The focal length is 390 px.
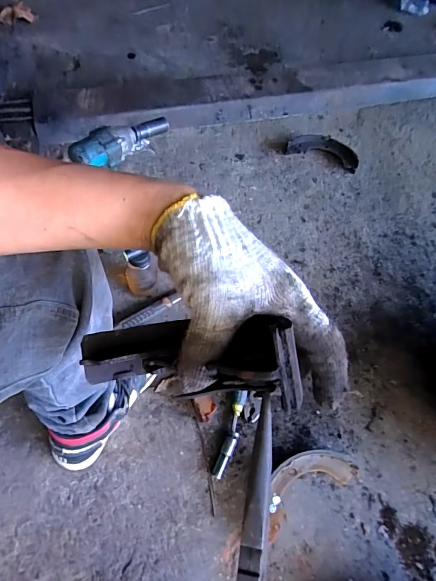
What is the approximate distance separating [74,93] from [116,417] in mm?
1010

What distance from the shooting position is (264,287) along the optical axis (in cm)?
22.4

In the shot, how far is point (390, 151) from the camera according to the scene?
3.698 feet

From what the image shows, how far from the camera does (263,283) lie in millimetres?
224

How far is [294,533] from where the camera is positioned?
618mm

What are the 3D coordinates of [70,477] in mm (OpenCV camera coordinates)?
(-246, 311, 647)

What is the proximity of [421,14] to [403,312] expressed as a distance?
4.396 feet

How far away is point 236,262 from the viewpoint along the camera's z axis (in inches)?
8.61

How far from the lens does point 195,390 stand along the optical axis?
0.231m

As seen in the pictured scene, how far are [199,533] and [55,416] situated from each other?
30.3 centimetres

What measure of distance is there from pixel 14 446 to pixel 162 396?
259 millimetres

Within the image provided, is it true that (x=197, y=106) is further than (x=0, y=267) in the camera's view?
Yes

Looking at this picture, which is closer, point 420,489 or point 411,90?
point 420,489

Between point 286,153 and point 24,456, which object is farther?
point 286,153

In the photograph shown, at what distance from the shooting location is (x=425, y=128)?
1.177 m

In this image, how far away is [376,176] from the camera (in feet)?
3.471

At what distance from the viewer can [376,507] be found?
2.102 ft

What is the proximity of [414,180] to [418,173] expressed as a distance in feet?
0.118

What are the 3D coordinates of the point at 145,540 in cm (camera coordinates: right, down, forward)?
(-11.2, 39.0, 60.5)

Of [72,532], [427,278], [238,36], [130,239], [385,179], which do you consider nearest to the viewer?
[130,239]

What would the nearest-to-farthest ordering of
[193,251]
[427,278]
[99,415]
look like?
[193,251] → [99,415] → [427,278]

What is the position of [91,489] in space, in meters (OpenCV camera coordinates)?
(-0.209, 0.327, 0.639)

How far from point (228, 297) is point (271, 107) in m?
1.143
